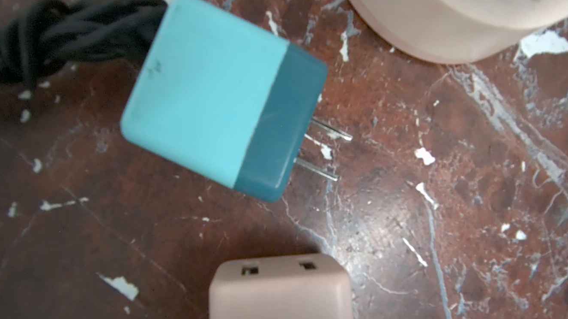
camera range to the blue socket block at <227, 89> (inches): 3
